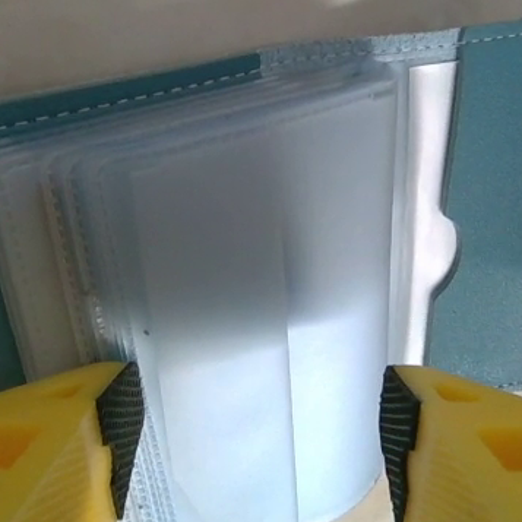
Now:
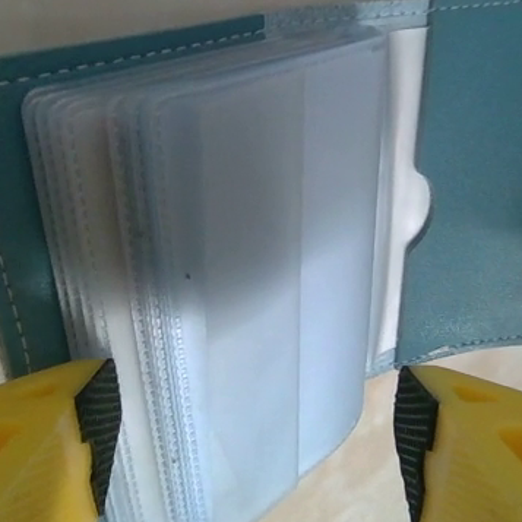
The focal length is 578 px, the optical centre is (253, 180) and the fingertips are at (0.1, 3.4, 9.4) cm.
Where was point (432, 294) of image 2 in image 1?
[458, 340]
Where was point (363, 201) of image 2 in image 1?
[370, 253]
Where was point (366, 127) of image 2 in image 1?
[370, 176]
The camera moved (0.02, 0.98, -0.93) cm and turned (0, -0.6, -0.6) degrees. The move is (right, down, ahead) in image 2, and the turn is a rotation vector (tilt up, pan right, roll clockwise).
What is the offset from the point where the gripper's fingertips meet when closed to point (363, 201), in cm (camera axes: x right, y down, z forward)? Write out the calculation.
Match in image 1: (370, 253)
Lens distortion: small
With the camera's turn undone = (370, 253) rotated by (0, 0.6, 0.6) degrees = (376, 254)
Shift in y = 254 - 201 = 53 px
Pixels from centre = 254 - 180 = 74 px
Depth = (focal length * move down - pixels from centre * move ahead) / shift = (578 * 0.98 - 74 * (-0.93)) / 53 = (566.44 - (-68.82)) / 53 = 635.26 / 53 = 12.0 cm
Right of the camera = (x - centre x) * depth / focal length = (363 - 253) * 12.0 / 578 = 2.3 cm
Down from the camera = (y - centre y) * depth / focal length = (201 - 180) * 12.0 / 578 = 0.4 cm
From the fingertips = (right, down, depth) - fingertips = (2.3, 0.4, 12.0) - (0.1, 3.4, 9.4) = (2.2, -3.0, 2.6) cm
Between the fingers? no
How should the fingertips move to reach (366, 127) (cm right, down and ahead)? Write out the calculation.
Match in image 1: (370, 176)
Lens distortion: small
With the camera's turn undone = (370, 176) rotated by (0, 0.6, 0.6) degrees = (376, 177)
Shift in y = 177 - 127 = 50 px
Pixels from centre = 177 - 180 = -3 px
Depth = (focal length * move down - pixels from centre * move ahead) / shift = (578 * 0.98 - (-3) * (-0.93)) / 50 = (566.44 - 2.79) / 50 = 563.65 / 50 = 11.3 cm
Right of the camera = (x - centre x) * depth / focal length = (366 - 253) * 11.3 / 578 = 2.2 cm
Down from the camera = (y - centre y) * depth / focal length = (127 - 180) * 11.3 / 578 = -1.0 cm
From the fingertips = (right, down, depth) - fingertips = (2.2, -1.0, 11.3) - (0.1, 3.4, 9.4) = (2.1, -4.4, 1.9) cm
Between the fingers? no
